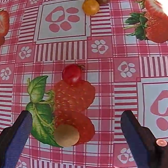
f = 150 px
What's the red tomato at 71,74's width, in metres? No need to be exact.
Approximately 0.02 metres.
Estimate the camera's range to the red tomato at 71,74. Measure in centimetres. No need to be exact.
Approximately 16 centimetres.
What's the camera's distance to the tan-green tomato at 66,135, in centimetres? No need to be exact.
Approximately 14 centimetres.
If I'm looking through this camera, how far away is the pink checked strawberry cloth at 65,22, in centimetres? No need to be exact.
Approximately 19 centimetres.
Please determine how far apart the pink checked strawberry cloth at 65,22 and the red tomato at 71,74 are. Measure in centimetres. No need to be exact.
Approximately 8 centimetres.
